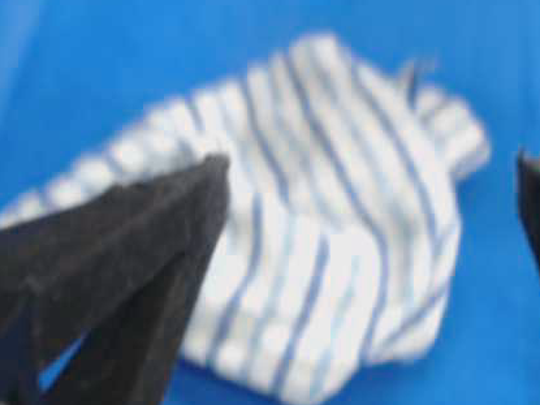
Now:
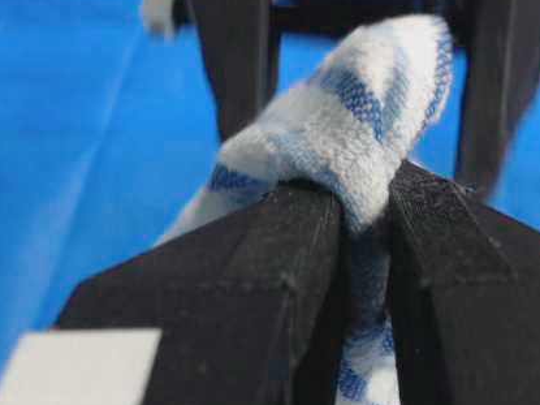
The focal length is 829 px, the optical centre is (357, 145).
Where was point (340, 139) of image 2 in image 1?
moved
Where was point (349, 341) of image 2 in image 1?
moved
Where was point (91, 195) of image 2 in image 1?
out of view
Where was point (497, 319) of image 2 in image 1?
on the gripper
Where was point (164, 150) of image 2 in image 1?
out of view
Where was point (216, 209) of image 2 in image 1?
moved
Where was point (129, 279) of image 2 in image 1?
on the gripper
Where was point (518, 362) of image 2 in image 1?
on the gripper
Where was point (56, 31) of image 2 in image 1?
out of view
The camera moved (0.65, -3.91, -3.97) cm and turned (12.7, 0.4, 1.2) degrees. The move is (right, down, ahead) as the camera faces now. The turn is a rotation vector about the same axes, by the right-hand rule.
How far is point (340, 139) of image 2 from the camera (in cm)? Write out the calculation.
Same point in image 1: it moved, so can't triangulate
Depth by eye ≈ 11.9 cm
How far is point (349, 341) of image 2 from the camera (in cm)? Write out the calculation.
Same point in image 1: it moved, so can't triangulate
Depth by eye ≈ 13.5 cm
